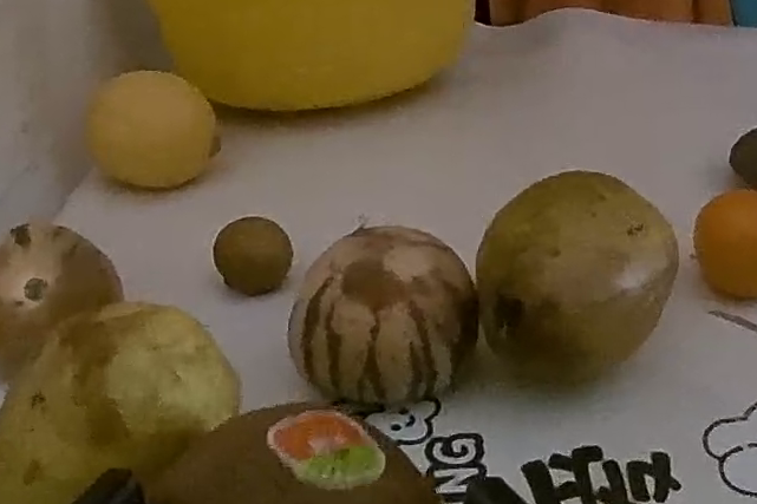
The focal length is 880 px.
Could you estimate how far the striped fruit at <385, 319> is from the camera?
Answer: About 22.1 cm
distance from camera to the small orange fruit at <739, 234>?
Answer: About 24.7 cm
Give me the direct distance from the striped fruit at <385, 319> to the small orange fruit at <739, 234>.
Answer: About 12.0 cm
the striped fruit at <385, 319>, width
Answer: About 4.9 cm
